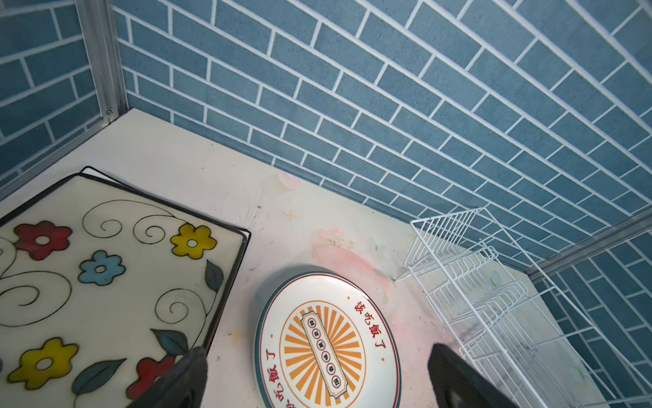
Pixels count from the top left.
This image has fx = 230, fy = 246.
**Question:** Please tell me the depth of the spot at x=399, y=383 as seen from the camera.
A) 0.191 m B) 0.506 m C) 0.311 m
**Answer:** C

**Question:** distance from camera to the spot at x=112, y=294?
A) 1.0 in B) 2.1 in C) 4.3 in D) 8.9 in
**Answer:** D

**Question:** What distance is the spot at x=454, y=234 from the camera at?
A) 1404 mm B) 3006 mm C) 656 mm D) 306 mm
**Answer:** C

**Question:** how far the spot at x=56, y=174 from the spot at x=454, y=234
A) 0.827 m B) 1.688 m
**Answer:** A

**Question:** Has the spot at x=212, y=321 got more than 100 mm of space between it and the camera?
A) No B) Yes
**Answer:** B

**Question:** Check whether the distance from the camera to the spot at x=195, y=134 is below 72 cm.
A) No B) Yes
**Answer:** B

